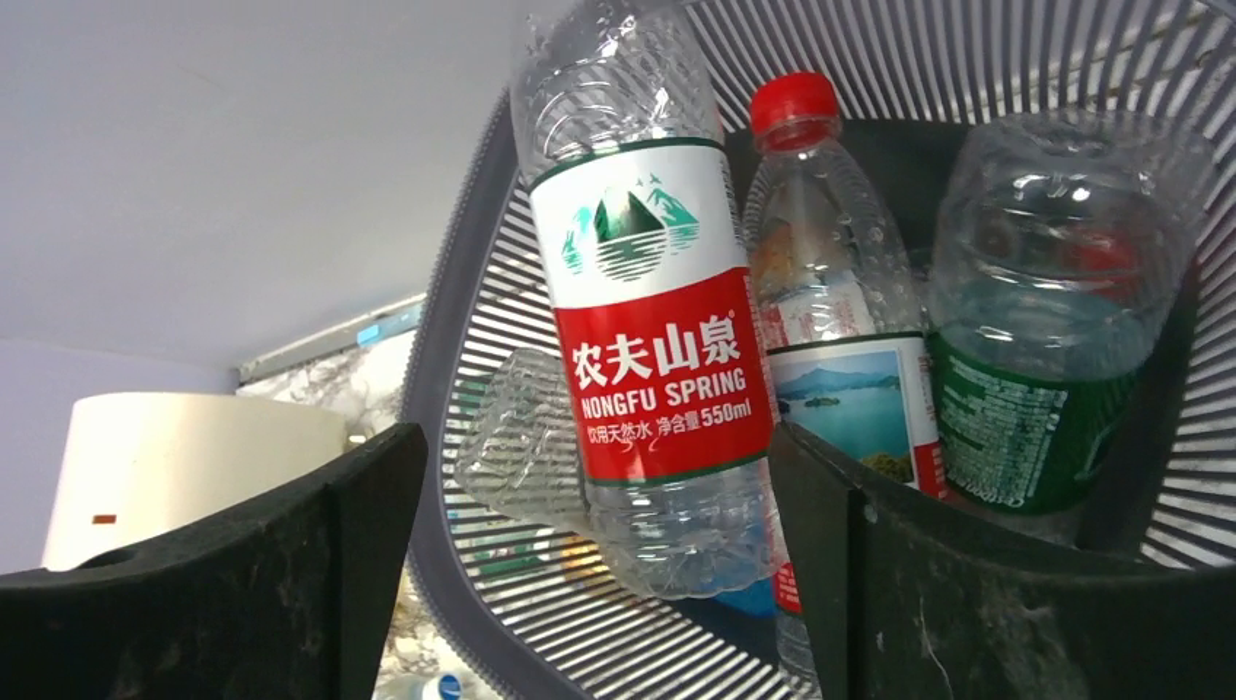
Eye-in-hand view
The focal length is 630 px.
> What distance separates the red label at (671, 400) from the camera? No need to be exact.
17 cm.
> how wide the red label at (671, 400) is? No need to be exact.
6 cm.
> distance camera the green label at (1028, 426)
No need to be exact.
19 cm.
